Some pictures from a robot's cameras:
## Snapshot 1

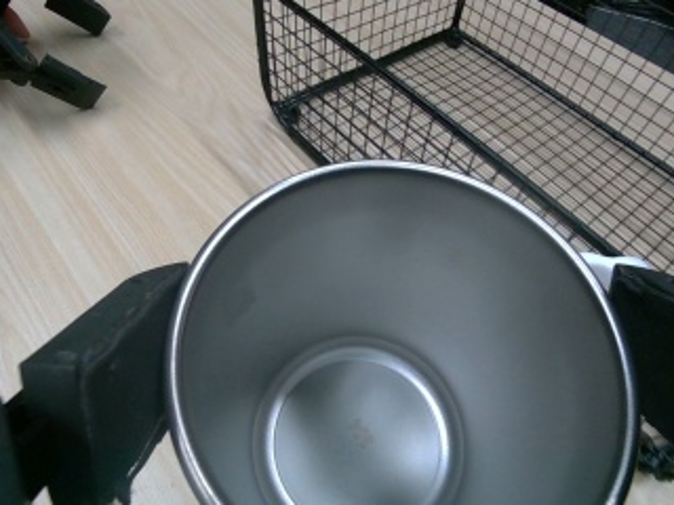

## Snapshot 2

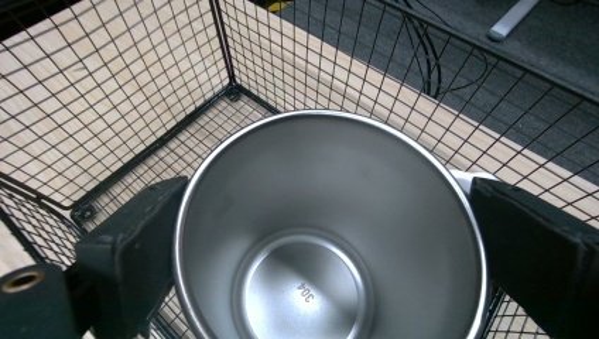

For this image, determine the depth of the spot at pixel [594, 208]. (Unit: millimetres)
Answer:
272 mm
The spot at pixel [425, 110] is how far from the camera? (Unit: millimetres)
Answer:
327 mm
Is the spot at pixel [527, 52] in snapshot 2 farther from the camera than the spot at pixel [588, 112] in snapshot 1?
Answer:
yes
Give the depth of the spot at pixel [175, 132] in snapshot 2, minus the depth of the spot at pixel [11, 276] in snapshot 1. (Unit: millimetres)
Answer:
47 mm
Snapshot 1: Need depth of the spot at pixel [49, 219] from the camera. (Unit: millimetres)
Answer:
285 mm
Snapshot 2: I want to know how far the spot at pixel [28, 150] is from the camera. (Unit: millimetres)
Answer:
301 mm
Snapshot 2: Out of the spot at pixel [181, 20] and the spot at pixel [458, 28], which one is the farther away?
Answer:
the spot at pixel [458, 28]
